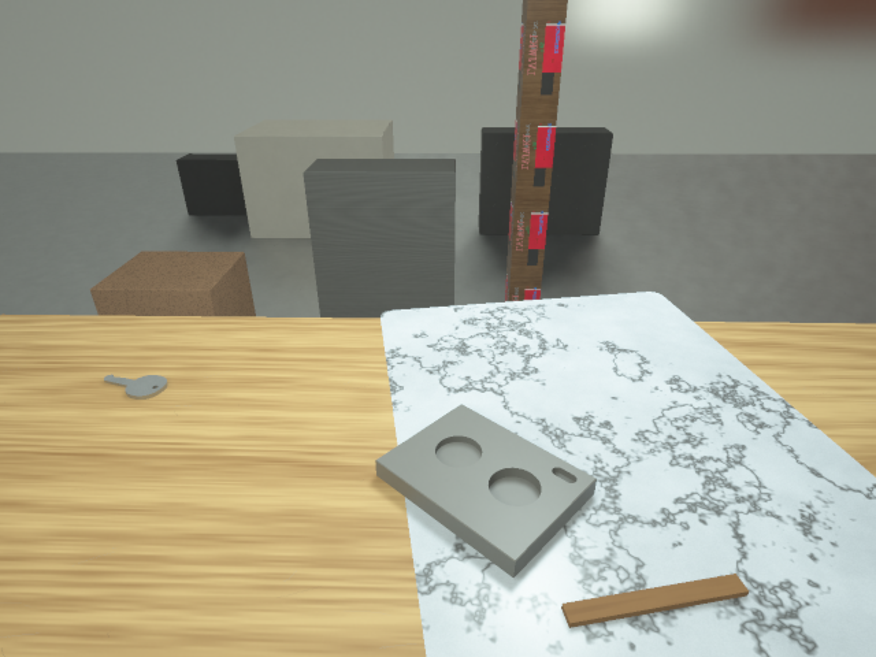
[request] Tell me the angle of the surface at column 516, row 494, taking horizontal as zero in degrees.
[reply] 0 degrees
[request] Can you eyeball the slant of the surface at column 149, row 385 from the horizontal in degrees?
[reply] 1 degree
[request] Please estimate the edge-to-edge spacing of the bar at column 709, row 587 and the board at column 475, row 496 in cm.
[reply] 2.6 centimeters
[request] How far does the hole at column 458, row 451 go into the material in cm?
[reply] 0.5 centimeters
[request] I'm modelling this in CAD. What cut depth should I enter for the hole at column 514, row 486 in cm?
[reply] 0.7 centimeters
